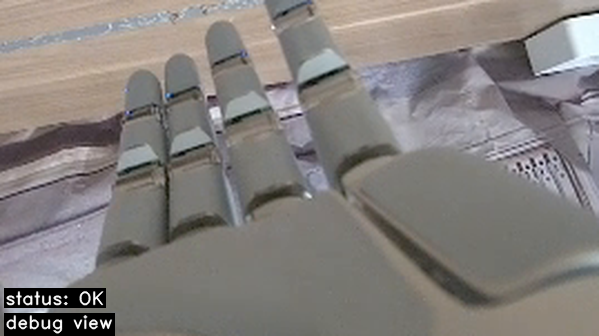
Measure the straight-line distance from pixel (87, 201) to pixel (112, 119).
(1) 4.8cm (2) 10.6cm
(2)
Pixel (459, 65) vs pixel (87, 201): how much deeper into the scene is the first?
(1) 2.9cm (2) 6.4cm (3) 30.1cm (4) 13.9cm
(4)
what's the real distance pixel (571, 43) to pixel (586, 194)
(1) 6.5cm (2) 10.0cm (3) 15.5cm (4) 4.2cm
(3)
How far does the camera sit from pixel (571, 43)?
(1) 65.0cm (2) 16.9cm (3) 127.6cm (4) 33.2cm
(1)
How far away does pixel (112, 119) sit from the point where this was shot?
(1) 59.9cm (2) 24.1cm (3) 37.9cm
(1)
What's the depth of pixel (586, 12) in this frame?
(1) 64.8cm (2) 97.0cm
(1)
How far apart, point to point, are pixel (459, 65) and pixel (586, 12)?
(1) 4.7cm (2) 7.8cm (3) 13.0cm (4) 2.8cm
(3)
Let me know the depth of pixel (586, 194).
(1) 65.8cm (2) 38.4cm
(1)
